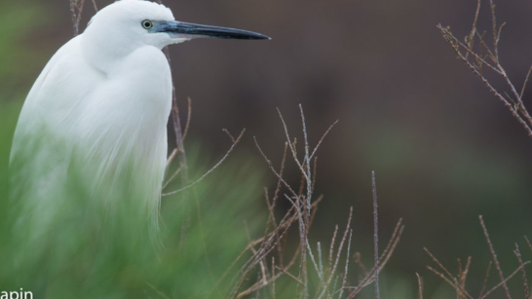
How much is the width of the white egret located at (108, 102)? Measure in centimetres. 11.3cm
